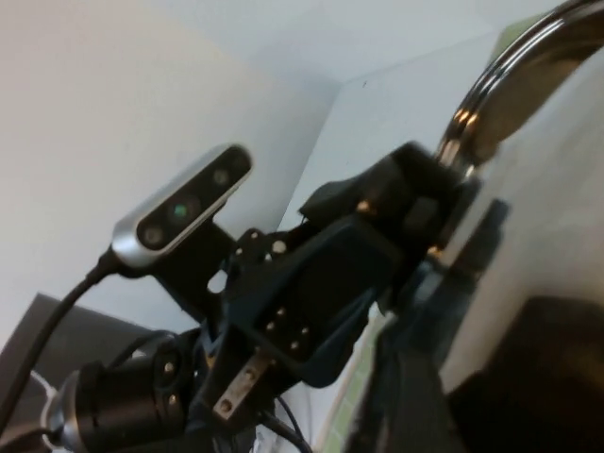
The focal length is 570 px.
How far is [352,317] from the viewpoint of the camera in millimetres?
216

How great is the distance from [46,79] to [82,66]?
0.220ft

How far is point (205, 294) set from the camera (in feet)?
0.924

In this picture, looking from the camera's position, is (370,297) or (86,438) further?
(86,438)

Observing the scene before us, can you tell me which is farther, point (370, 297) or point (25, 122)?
point (25, 122)

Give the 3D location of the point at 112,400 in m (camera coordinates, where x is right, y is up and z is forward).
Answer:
(-0.111, -0.096, 0.342)

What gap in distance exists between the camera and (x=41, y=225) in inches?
42.81

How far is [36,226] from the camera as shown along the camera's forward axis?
3.560 feet

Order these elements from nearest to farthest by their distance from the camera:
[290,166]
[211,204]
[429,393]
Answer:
[429,393] → [211,204] → [290,166]

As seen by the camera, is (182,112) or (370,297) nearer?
(370,297)

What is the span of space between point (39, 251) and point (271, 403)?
0.979 meters

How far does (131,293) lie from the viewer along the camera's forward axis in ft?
3.806

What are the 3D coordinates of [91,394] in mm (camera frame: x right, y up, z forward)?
(-124, -93, 344)

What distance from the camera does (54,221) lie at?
109.4cm

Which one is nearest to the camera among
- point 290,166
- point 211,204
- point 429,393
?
point 429,393

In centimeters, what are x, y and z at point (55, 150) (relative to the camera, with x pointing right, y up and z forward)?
(-45.2, 16.4, 106.8)

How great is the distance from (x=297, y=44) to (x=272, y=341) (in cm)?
92.7

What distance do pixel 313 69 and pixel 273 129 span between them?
0.158m

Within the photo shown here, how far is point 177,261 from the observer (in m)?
0.283

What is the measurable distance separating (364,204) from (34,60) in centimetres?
99.3

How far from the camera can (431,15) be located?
803 mm

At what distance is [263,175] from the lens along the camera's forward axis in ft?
4.063
